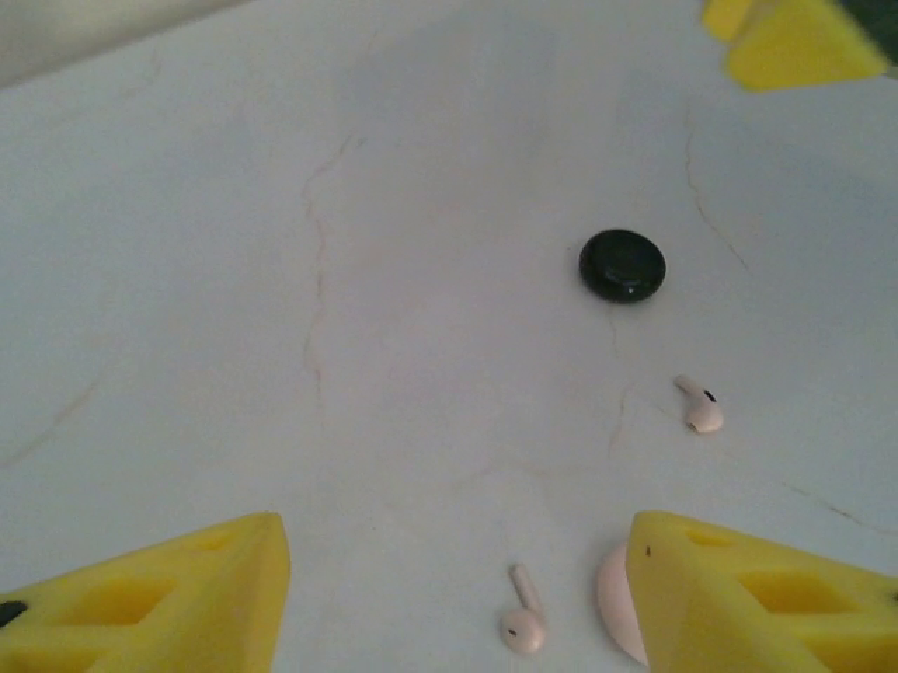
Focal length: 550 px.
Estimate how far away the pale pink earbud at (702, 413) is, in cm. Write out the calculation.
True size ≈ 2.6 cm
Endpoints: (695, 383), (707, 431)
Size in the image = sqrt((707 - 695)^2 + (431 - 383)^2) = 49 px
Depth = focal length * true size / size in the image = 550 * 2.6 / 49 = 29.2 cm
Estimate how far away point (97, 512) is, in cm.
23.4
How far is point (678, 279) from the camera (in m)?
0.332
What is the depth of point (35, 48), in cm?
42.8
